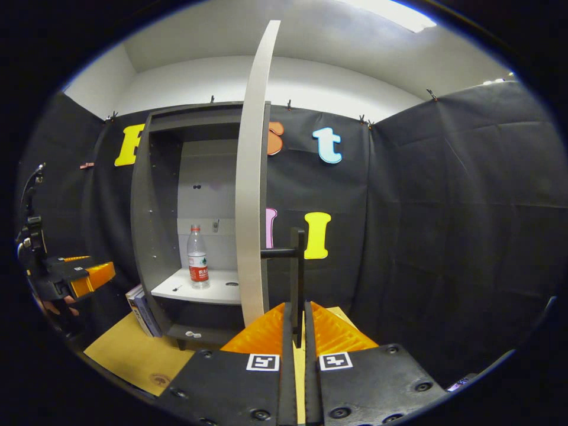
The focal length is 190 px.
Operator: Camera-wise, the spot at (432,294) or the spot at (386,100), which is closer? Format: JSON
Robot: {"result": "spot at (432,294)"}
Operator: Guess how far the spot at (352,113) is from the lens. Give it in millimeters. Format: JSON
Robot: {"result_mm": 1230}
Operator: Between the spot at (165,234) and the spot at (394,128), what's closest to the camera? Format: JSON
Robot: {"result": "spot at (165,234)"}
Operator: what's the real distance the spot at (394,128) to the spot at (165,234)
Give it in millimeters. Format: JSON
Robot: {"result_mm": 1320}
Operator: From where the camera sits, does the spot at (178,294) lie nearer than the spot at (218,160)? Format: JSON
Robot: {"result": true}
